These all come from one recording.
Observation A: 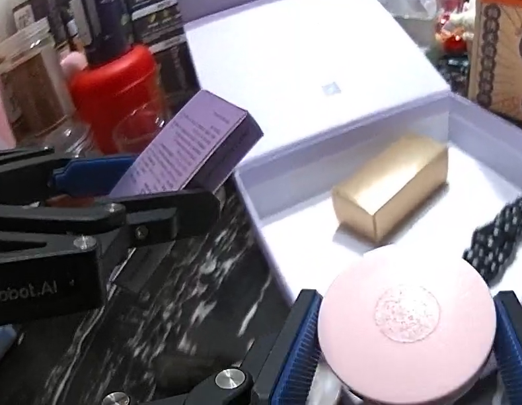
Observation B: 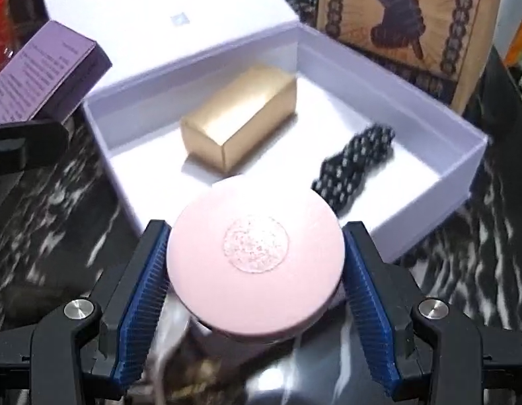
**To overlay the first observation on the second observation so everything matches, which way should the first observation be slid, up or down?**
up

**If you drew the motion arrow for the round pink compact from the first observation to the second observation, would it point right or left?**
left

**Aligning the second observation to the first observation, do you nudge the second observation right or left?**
right

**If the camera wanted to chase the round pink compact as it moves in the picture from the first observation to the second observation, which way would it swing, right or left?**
left

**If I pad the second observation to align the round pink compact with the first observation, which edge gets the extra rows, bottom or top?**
top

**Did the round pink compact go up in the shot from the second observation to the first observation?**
no

